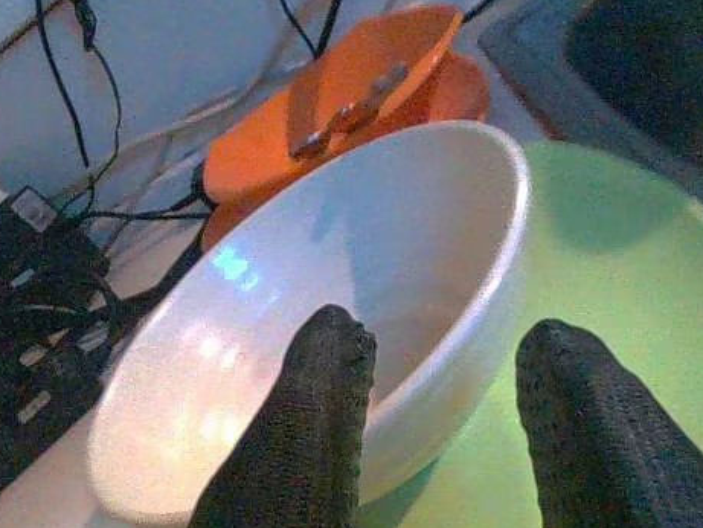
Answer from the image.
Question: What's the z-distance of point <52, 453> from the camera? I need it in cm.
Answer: Roughly 40.8 cm

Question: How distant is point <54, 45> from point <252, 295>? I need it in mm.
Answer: Roughly 417 mm

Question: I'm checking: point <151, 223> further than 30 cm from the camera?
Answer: Yep

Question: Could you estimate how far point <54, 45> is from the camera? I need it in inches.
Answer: Roughly 21.6 in

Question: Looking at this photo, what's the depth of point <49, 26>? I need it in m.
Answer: Roughly 0.537 m

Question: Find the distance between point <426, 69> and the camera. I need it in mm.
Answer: Roughly 329 mm

